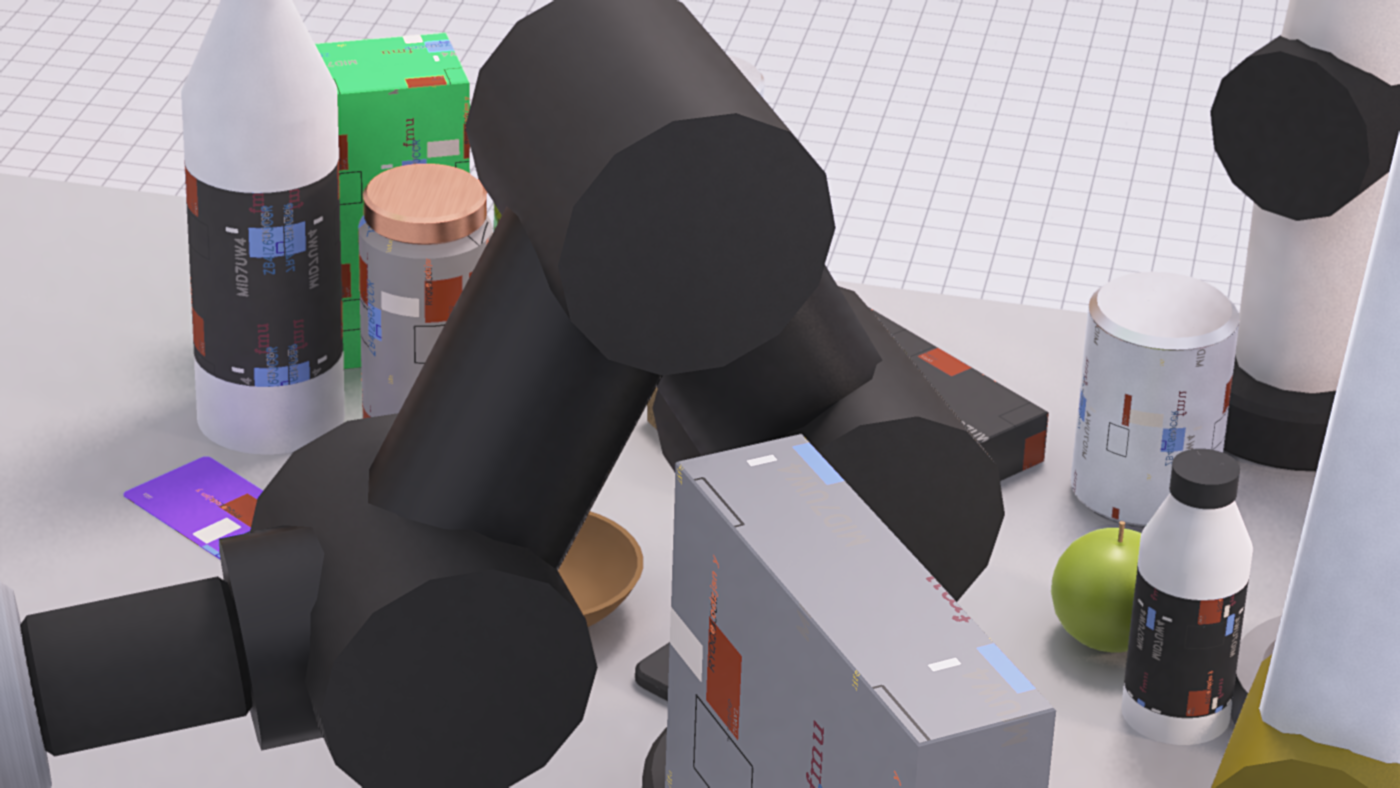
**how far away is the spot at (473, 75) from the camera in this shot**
About 3.92 m

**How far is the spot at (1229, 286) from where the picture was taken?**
About 3.56 m

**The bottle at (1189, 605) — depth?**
About 1.56 m

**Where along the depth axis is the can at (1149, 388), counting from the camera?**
About 1.70 m

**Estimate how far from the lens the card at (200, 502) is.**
About 1.74 m

